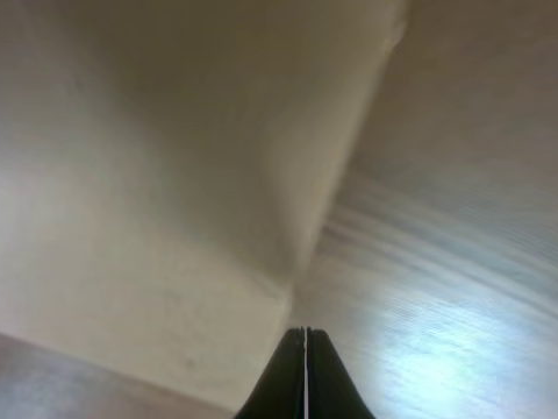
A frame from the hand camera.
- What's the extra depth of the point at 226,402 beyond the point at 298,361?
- roughly 0.183 m
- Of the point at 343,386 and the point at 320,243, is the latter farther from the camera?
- yes
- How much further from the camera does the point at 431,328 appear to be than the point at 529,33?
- roughly 0.059 m
